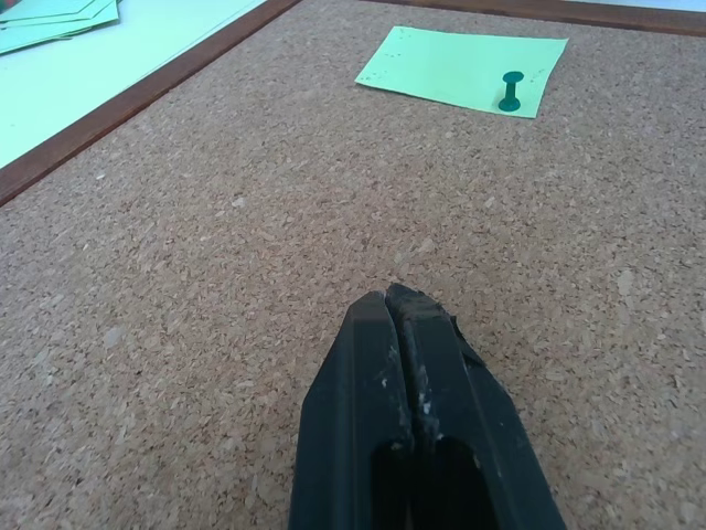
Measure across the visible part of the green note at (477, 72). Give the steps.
True span ≈ 7.3 cm
Endpoints: (366, 64), (547, 78)
Span in the image = √((547 - 366)² + (78 - 64)²) = 182 px
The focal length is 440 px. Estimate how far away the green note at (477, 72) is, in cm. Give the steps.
Distance = focal length · true span / span in the image = 440 · 7.3 / 182 = 17.6 cm
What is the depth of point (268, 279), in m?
0.117
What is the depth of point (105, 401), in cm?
10.0
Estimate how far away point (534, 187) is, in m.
0.130
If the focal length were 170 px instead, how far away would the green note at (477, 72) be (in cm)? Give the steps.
Distance = focal length · true span / span in the image = 170 · 7.3 / 182 = 6.8 cm
